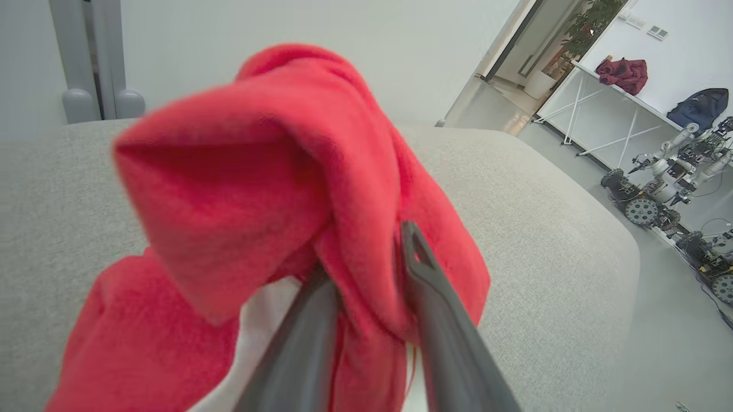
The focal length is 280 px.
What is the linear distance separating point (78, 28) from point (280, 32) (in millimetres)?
305

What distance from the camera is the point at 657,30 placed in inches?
94.04

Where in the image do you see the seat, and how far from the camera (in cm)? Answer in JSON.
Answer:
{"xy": [544, 229], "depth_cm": 45.2}

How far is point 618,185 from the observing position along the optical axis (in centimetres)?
244.6

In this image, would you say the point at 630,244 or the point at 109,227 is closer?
the point at 109,227

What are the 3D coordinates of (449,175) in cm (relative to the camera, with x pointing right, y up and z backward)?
(13.0, 4.4, -43.3)

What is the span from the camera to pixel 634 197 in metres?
2.315

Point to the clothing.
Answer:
(258, 171)

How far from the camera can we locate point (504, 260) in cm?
34.0

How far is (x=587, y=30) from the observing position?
3408 millimetres

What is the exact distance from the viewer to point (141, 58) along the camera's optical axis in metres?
0.441

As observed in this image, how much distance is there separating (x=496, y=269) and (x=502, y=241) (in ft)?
0.203

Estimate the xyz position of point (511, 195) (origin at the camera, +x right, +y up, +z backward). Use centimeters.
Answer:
(25.4, 1.5, -48.7)

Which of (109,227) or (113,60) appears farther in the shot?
(113,60)

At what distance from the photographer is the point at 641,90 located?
2.563 metres

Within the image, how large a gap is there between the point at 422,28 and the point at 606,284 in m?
0.681

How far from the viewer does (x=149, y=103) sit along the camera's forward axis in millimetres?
493

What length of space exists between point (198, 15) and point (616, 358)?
753mm

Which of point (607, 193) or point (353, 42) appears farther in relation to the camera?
point (607, 193)
